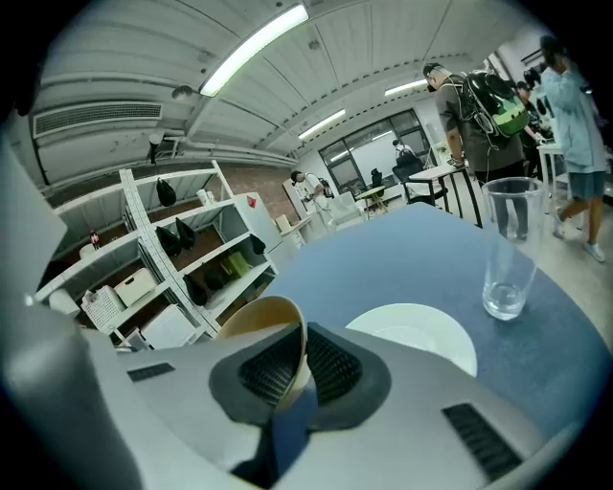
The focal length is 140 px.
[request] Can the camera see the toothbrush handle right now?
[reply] no
